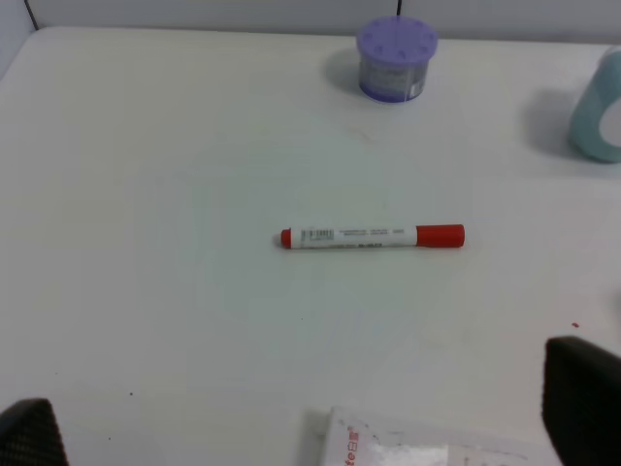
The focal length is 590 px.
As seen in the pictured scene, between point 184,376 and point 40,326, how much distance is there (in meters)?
0.102

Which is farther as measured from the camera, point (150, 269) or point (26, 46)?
point (26, 46)

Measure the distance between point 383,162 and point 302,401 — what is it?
0.225m

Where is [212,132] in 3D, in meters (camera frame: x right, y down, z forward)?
(-0.090, -0.091, 0.513)

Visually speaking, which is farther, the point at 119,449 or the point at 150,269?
the point at 150,269

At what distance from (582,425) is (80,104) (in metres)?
0.518

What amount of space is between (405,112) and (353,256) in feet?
0.598

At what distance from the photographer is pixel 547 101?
56.2 cm

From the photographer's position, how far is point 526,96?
1.854ft

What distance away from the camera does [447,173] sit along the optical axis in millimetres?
490

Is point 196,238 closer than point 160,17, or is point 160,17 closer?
point 196,238

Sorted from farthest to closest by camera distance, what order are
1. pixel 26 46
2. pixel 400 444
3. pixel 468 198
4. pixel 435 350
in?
pixel 26 46
pixel 468 198
pixel 435 350
pixel 400 444

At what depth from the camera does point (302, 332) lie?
0.383 m

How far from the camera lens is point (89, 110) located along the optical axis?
525 millimetres

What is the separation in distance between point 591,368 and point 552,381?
0.016 m

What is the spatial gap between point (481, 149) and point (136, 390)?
1.115 ft

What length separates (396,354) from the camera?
0.375 meters

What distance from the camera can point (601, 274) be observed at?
16.73 inches

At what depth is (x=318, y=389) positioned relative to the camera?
1.172ft

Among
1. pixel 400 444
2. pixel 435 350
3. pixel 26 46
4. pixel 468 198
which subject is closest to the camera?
pixel 400 444

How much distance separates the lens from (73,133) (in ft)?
1.653

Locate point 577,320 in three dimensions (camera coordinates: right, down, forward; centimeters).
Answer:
(17.5, 5.6, 39.7)

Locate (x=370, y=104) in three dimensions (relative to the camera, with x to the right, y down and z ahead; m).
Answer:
(0.051, -0.123, 0.549)
